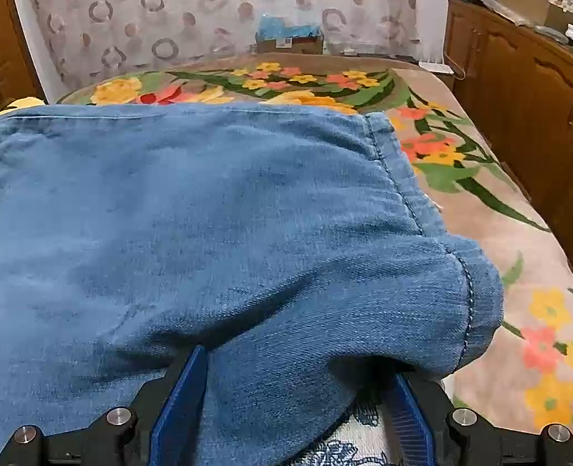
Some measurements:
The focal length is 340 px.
Question: Estimate how far from the lens point (83,74) is. Answer in centimetres. Roughly is fine. Number only.
Answer: 169

Question: How far away from the viewer does point (452,39) sit in centimetres? Roughly is fine. Number only.
Answer: 155

Question: Which one is farther, camera-wise: point (553,357) or point (542,197)?
Answer: point (542,197)

Question: Which is closest to the camera between point (318,370) and point (308,66)?
Answer: point (318,370)

Question: From this vantage point, how far off is point (467,46) in centimetres? Roughly is fine. Number only.
Answer: 141

Question: How far is point (542,197) from point (452,39) in centimetres? Roughly is fine. Number only.
Answer: 108

